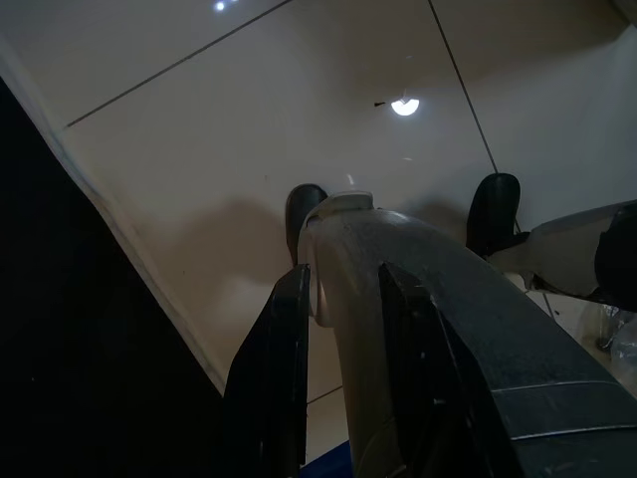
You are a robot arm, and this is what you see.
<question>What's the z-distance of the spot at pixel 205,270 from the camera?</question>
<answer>628 millimetres.</answer>
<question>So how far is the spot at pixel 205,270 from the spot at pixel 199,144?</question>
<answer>189 millimetres.</answer>
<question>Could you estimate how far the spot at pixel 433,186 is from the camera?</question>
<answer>630 millimetres.</answer>
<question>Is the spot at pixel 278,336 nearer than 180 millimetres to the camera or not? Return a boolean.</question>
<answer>True</answer>
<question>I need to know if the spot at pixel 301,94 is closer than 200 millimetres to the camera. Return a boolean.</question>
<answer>False</answer>
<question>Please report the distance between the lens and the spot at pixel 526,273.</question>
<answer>518 millimetres.</answer>
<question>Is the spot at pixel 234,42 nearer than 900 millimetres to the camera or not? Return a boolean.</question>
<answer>True</answer>
